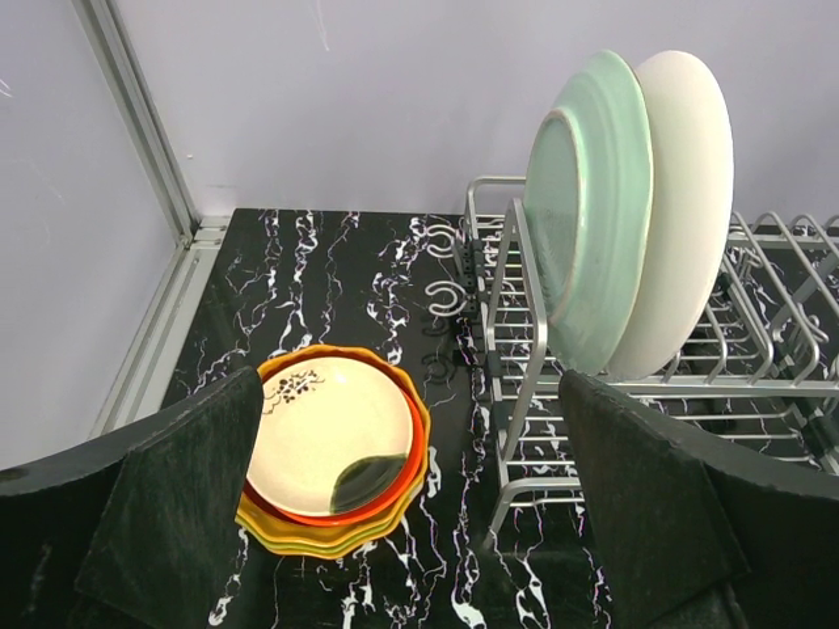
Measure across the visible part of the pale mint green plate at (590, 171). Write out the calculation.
True size ≈ 18.1 cm
Edge pixels: (562, 365), (610, 52)
Size in the image = √((610 − 562)² + (365 − 52)²) = 317 px
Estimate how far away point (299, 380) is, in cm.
48.6
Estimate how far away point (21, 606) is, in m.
0.062
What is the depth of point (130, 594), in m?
0.080
